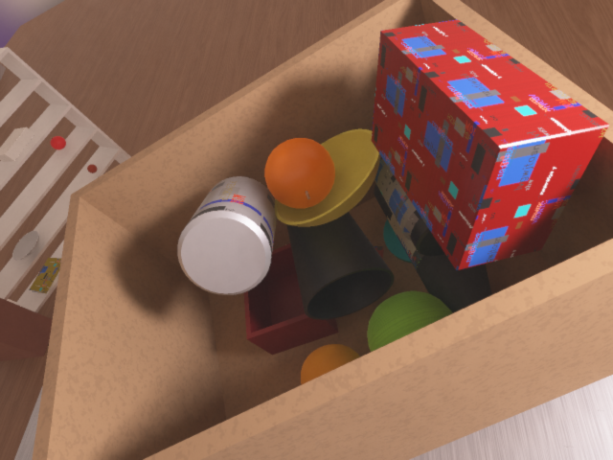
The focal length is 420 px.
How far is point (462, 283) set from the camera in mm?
375

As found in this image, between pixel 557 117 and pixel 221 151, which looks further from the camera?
pixel 221 151

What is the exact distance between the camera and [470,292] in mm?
371

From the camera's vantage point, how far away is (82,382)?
1.036 feet

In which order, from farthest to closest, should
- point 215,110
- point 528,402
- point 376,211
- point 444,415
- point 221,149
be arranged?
point 376,211, point 221,149, point 215,110, point 528,402, point 444,415

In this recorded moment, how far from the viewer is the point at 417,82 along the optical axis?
0.260m

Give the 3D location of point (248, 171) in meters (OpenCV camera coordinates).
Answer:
(-0.063, -0.064, 0.456)

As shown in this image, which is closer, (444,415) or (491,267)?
(444,415)

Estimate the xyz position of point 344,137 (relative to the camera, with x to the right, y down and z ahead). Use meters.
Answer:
(0.037, -0.091, 0.414)

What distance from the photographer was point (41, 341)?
1711 millimetres

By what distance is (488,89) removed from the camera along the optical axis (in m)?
0.232

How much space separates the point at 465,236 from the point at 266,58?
2190 millimetres

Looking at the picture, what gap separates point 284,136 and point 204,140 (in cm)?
8.2

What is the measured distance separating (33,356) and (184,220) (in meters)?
1.651

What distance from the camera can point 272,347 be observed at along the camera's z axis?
46.7 cm

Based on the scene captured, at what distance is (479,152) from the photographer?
0.693 feet

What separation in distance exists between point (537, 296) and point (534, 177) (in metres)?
0.064
